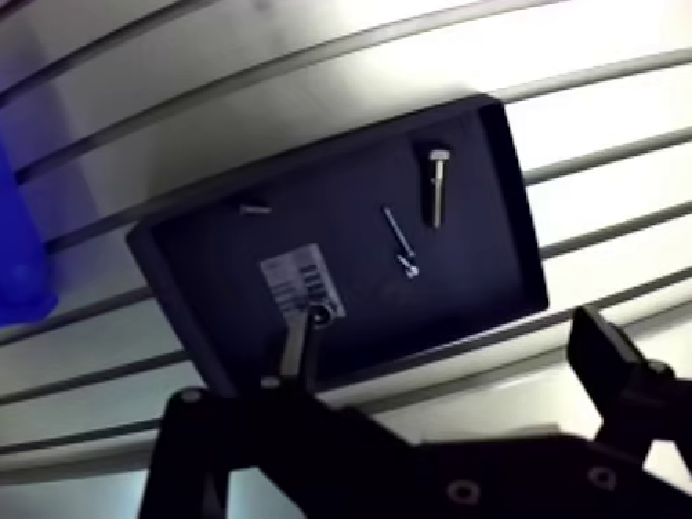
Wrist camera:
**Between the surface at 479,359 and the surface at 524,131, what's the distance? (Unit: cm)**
15.2

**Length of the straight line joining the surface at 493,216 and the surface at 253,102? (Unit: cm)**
14.8

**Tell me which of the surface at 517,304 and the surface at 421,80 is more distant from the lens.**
surface at 517,304

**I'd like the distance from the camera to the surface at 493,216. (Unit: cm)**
29.4

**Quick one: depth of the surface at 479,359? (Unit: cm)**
34.3

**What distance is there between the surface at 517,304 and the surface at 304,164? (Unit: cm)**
15.1

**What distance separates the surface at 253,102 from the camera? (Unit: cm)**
27.4

